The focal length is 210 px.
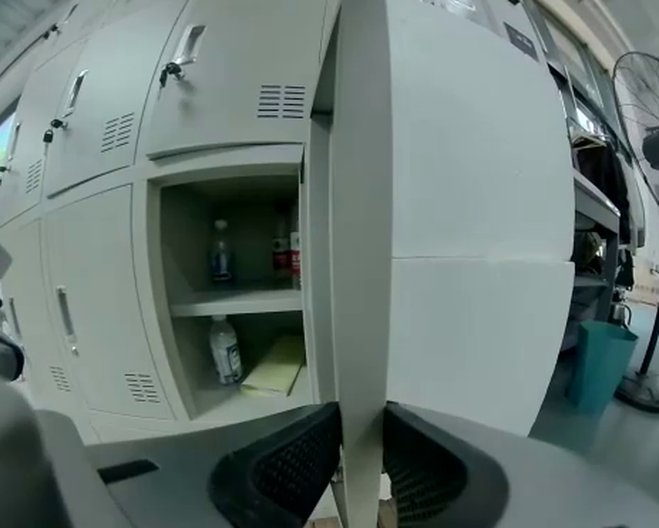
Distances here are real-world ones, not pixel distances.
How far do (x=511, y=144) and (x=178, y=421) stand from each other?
0.798m

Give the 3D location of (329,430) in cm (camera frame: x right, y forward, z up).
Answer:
(-0.2, 8.4, -7.8)

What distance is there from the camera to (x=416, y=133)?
10.47 inches

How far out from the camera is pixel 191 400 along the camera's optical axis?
33.7 cm

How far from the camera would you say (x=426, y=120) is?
0.266 m

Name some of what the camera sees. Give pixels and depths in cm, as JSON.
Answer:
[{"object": "door", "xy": [362, 209], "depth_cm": 8.2}]

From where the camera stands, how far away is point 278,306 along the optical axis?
0.376 metres

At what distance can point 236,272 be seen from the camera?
2.211 ft

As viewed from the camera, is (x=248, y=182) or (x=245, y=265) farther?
(x=245, y=265)

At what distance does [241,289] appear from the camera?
0.493 metres

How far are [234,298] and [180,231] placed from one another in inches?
7.00

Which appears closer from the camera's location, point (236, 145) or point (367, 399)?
point (367, 399)

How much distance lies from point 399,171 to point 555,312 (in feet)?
1.391

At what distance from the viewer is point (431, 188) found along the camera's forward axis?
0.272 metres

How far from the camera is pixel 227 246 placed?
578 millimetres

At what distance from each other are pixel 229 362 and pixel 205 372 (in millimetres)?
95

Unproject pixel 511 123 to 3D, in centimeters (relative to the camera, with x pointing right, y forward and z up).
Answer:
(31.1, 27.8, 27.1)

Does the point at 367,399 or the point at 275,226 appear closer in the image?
the point at 367,399
